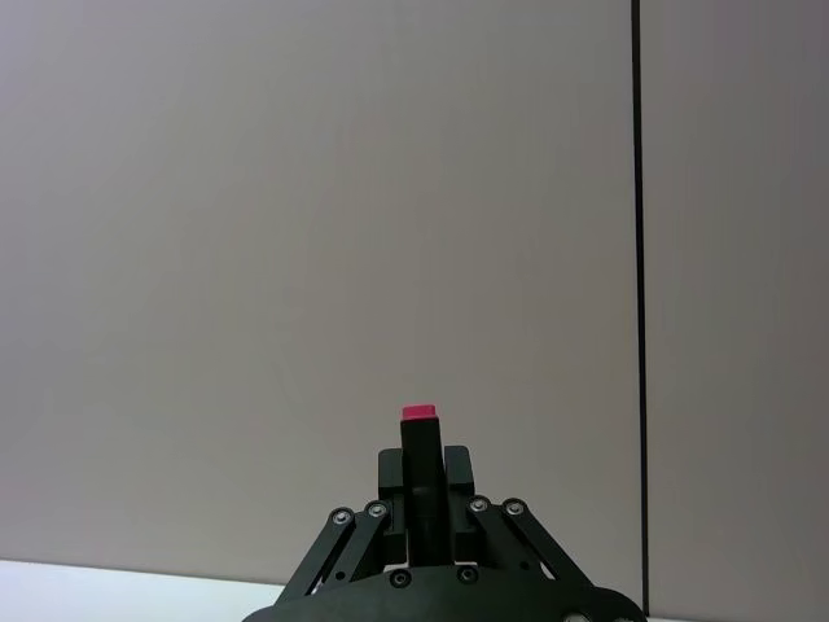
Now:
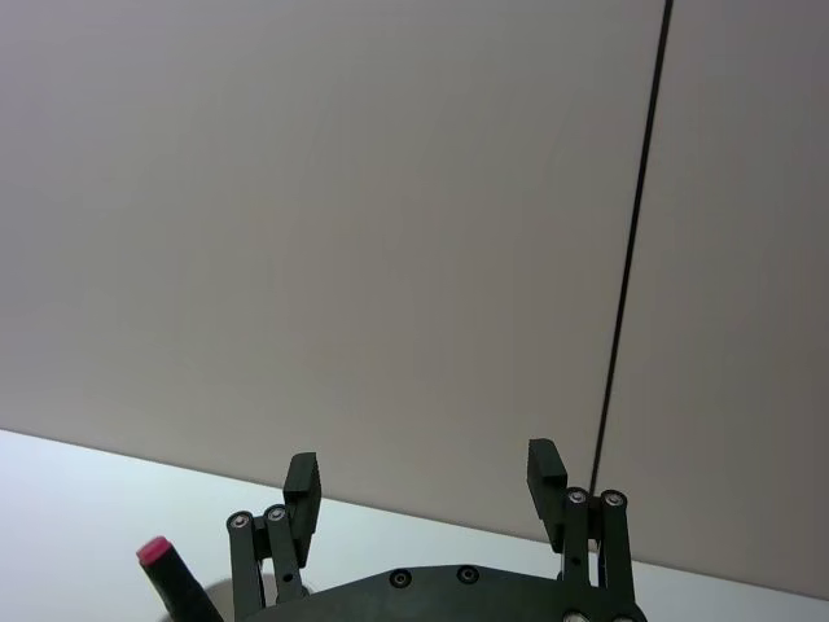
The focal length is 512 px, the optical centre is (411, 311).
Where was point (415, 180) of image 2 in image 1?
[390, 253]
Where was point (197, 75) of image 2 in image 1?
[159, 178]
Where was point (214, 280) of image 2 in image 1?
[204, 373]
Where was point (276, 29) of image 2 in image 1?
[230, 124]
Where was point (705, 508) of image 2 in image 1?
[742, 546]
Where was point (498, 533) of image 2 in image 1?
hidden
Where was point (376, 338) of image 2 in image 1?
[375, 413]
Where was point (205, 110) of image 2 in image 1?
[171, 210]
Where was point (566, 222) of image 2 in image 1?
[549, 276]
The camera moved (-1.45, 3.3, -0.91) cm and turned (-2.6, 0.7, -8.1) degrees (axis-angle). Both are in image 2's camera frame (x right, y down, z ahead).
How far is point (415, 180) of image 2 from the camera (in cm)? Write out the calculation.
Same point in image 1: (390, 253)
Lens distortion: small
Without the rotation = (390, 253) rotated by (2.6, -0.7, 8.1) degrees = (394, 227)
Shift in y = 227 - 180 = 47 px
Pixels from centre = 227 - 311 = -84 px
Depth = (focal length * move down - pixels from centre * move ahead) / shift = (512 * 3.3 - (-84) * (-0.91)) / 47 = (1689.6 - 76.44) / 47 = 1613.16 / 47 = 34.3 cm
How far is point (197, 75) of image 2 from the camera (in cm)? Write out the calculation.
Same point in image 1: (159, 178)
Lens distortion: small
Without the rotation = (159, 178) rotated by (2.6, -0.7, 8.1) degrees = (171, 117)
Shift in y = 117 - 75 = 42 px
Pixels from centre = 117 - 311 = -194 px
Depth = (focal length * move down - pixels from centre * move ahead) / shift = (512 * 3.3 - (-194) * (-0.91)) / 42 = (1689.6 - 176.54) / 42 = 1513.06 / 42 = 36.0 cm
